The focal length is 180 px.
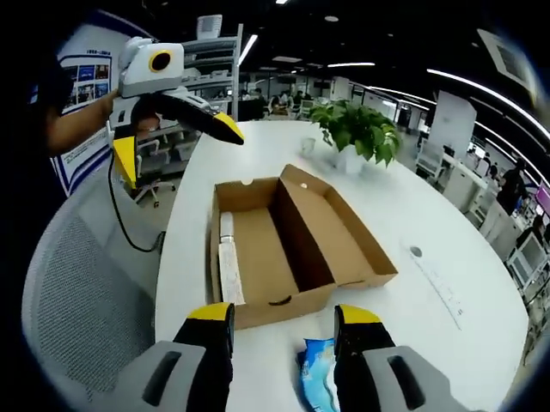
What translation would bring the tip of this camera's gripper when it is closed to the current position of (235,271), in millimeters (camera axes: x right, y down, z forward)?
(-79, 18, 119)

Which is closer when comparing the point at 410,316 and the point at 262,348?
the point at 262,348

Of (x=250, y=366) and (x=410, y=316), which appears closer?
(x=250, y=366)

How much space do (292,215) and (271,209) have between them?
0.119 metres

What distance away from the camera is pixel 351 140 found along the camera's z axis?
563 mm

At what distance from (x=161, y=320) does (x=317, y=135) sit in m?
1.332

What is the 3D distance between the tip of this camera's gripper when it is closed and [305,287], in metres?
0.180

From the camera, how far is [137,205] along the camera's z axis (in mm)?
311

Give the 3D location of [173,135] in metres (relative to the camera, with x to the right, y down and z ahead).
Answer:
(-1.810, -1.405, 2.343)

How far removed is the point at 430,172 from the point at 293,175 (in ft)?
10.082

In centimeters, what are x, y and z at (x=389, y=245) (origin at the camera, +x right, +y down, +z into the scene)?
(26.4, 6.3, 39.6)

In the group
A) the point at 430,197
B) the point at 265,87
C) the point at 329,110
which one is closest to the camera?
the point at 329,110

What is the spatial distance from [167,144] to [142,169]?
0.785m

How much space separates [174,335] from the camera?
0.680 ft

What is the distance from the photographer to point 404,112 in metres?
3.999

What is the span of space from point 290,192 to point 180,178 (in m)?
2.317

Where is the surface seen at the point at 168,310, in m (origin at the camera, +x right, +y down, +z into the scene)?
(-0.196, 0.153, 0.238)

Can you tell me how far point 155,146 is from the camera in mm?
1683

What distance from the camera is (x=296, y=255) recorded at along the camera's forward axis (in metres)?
0.337

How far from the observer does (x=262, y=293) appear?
28.8cm

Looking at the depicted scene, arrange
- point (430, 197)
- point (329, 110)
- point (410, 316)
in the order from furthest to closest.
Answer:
point (430, 197), point (329, 110), point (410, 316)

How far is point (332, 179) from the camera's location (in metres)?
0.636

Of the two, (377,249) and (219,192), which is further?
(219,192)

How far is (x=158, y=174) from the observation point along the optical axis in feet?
6.255

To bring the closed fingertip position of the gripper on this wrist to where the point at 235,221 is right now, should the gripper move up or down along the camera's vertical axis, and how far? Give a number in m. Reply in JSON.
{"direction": "up", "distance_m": 0.052}

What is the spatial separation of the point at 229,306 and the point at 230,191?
1.112 feet

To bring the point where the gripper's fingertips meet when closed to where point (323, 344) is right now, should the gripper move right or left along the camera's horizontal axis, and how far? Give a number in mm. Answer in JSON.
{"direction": "right", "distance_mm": 40}
